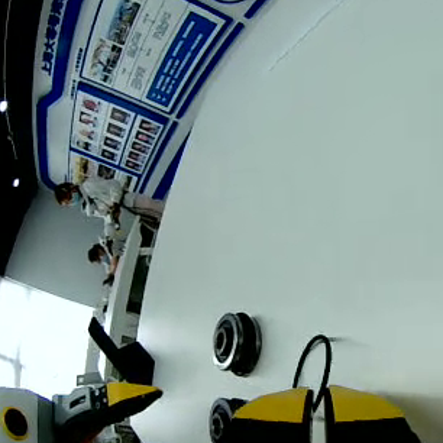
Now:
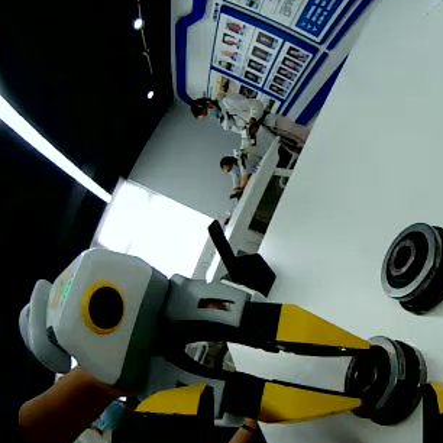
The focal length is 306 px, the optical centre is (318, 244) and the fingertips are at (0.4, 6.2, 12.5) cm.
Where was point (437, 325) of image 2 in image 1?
[255, 382]
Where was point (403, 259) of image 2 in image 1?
[221, 342]
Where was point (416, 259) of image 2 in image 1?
[227, 341]
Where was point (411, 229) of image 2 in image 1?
[224, 318]
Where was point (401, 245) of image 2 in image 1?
[219, 331]
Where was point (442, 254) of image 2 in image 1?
[243, 333]
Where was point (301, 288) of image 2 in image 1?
[174, 368]
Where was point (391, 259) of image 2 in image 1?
[215, 342]
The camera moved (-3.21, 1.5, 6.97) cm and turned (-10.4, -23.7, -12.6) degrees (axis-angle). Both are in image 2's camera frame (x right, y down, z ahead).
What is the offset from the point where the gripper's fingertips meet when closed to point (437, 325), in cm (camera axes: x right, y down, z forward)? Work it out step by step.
Match in image 1: (255, 382)
Lens distortion: too large to triangulate
Estimated depth ≈ 13.5 cm
Right of the camera ≈ 5.7 cm
Down from the camera ≈ 3.8 cm
Offset = (right, down, depth) - fingertips = (5.7, 3.8, 13.5) - (0.4, 6.2, 12.5) = (5.3, -2.4, 1.0) cm
Is that point where the fingertips would close? no
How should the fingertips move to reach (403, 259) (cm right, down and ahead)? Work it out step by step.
Match in image 1: (221, 342)
Lens distortion: too large to triangulate
Estimated depth ≈ 15.2 cm
Right of the camera = (x - centre x) × depth / focal length = (403 - 318) × 15.2 / 306 = 4.2 cm
Down from the camera = (y - centre y) × depth / focal length = (259 - 244) × 15.2 / 306 = 0.7 cm
Offset = (right, down, depth) - fingertips = (4.2, 0.7, 15.2) - (0.4, 6.2, 12.5) = (3.8, -5.5, 2.7) cm
Is that point where the fingertips would close? no
